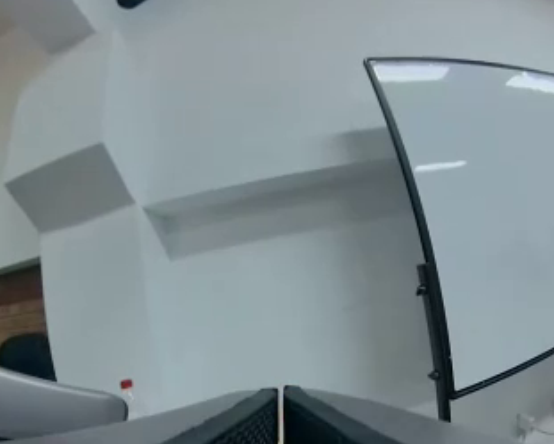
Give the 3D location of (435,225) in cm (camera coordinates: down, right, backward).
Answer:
(0.3, 35.4, -55.4)

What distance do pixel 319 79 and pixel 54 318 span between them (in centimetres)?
113.9

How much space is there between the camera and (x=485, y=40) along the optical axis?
88.0 cm

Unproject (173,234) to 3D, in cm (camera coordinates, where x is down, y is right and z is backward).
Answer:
(3.9, -35.2, -88.2)

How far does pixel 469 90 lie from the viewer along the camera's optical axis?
62.9cm

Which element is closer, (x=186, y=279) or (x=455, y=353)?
(x=455, y=353)

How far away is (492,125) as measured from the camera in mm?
598

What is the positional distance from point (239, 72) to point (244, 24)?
255 millimetres

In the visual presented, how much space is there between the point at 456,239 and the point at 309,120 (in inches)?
20.95

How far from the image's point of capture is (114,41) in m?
0.743

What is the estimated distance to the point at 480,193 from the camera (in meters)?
0.556

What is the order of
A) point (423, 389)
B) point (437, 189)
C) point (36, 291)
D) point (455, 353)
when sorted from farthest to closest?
point (36, 291) > point (423, 389) > point (437, 189) > point (455, 353)

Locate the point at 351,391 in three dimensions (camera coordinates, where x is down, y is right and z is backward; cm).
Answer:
(53.3, 24.1, -74.1)

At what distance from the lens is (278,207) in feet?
2.956

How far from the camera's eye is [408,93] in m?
0.640

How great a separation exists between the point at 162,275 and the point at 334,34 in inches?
40.24

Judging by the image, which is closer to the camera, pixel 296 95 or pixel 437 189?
pixel 437 189

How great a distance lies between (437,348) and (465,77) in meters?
0.730

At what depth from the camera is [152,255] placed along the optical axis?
746 millimetres

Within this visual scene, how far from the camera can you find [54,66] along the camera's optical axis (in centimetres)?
71.3

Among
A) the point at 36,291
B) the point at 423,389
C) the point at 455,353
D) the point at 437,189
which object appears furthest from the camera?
the point at 36,291

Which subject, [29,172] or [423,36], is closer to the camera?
[29,172]

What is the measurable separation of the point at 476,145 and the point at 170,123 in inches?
34.79
